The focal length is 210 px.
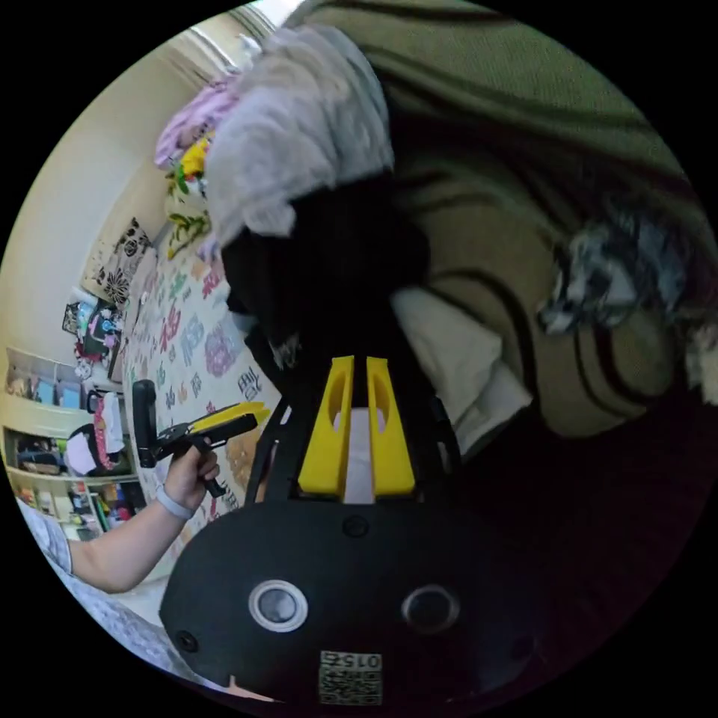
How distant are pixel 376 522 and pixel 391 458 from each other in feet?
0.081

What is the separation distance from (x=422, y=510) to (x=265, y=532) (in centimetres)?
4.2

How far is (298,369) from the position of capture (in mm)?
380

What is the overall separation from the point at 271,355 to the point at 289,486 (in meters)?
0.380

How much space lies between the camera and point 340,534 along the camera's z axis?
42mm

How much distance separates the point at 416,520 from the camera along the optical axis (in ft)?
0.147

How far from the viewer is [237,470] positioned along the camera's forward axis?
40.7cm

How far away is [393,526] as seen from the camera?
4.4 centimetres

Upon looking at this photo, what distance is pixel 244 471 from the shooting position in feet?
1.306

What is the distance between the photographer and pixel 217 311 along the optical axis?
0.520 m

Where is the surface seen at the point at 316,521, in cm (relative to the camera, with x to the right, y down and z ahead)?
(-1.1, 4.0, 4.5)

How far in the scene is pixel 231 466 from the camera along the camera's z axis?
415mm

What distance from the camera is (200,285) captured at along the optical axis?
59.3cm

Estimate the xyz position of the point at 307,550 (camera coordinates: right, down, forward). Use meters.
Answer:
(-0.013, 0.044, 0.038)

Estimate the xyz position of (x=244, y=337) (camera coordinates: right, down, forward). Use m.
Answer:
(-0.278, -0.067, 0.462)

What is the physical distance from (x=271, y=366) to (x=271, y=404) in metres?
0.078
